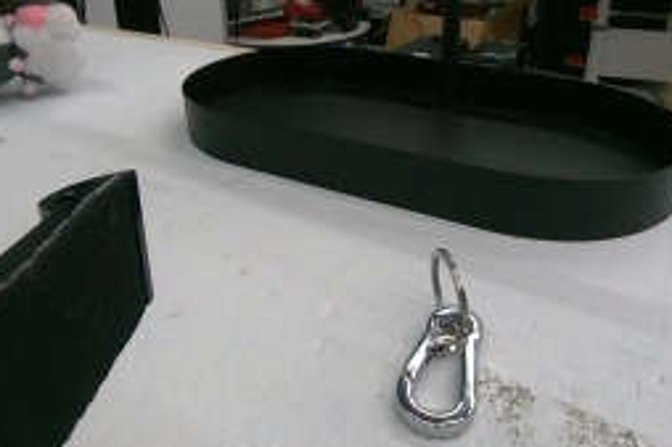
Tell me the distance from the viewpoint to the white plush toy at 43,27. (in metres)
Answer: 0.403m
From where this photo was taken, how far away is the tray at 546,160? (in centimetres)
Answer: 32.2cm
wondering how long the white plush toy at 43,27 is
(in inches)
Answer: 2.1in
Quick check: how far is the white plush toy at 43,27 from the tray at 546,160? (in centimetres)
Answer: 35.0cm
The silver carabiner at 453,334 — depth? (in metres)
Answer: 0.193m
